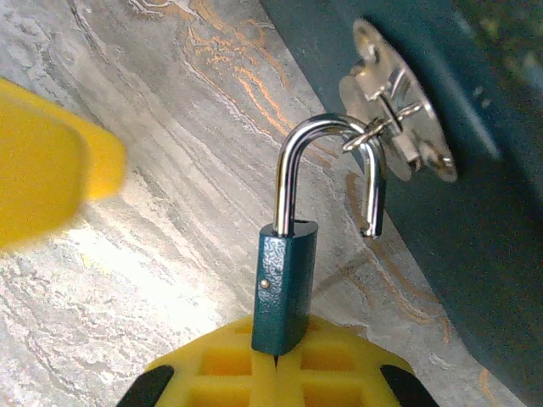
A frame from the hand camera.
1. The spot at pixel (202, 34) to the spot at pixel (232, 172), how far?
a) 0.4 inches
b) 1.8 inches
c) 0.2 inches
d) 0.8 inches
b) 1.8 inches
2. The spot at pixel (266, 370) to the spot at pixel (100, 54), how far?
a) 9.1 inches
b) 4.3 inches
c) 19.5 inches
b) 4.3 inches
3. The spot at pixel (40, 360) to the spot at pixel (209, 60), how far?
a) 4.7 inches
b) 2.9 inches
a) 4.7 inches
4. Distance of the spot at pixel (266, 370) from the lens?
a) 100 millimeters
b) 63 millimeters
b) 63 millimeters
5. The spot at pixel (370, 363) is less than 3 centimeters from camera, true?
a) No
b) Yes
a) No
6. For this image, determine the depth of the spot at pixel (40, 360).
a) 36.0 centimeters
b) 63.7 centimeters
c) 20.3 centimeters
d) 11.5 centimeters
d) 11.5 centimeters
